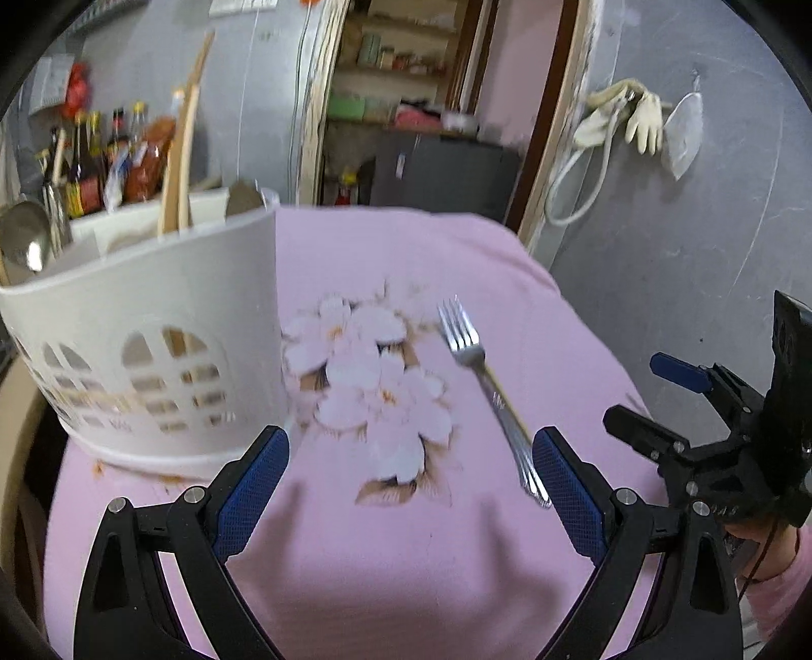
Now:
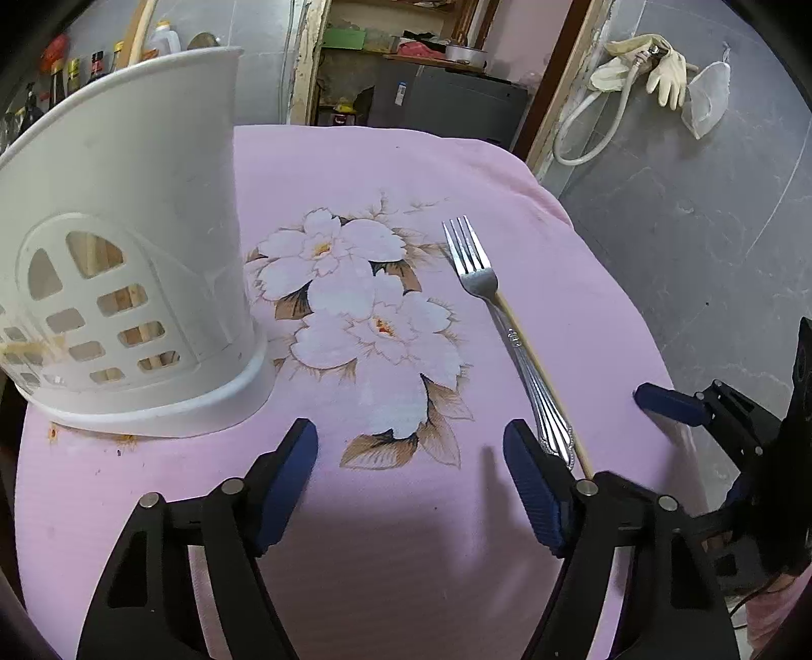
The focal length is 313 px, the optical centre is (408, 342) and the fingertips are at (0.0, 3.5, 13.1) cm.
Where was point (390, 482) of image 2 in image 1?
[394, 516]
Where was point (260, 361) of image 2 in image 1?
[291, 423]
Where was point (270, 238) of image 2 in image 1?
[292, 322]
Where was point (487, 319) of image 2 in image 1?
[476, 387]
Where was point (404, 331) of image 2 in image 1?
[405, 399]
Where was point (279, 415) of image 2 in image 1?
[306, 465]
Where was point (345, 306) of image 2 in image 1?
[356, 380]
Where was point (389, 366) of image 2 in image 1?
[393, 428]
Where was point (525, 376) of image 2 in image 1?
[508, 433]
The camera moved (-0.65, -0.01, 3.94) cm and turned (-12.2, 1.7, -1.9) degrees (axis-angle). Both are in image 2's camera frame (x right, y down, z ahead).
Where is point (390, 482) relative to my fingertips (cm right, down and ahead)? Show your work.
Same point in image 1: (394, 516)
Lens distortion: too large to triangulate
Depth: about 11.8 cm
Right of the camera: about -0.7 cm
Down from the camera: about 5.7 cm
Offset = (right, down, depth) - fingertips = (-0.7, 5.7, 11.8) - (0.0, 3.5, 13.1) = (-0.7, 2.2, -1.3) cm
Is that point where the fingertips would close? no
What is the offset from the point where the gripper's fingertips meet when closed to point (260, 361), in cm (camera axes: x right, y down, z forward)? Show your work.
Same point in image 1: (291, 423)
Lens distortion: too large to triangulate
Depth: about 11.6 cm
Right of the camera: about -6.0 cm
Down from the camera: about 0.8 cm
Offset = (right, down, depth) - fingertips = (-6.0, 0.8, 11.6) - (0.0, 3.5, 13.1) = (-6.0, -2.7, -1.5) cm
Is that point where the fingertips would close? no
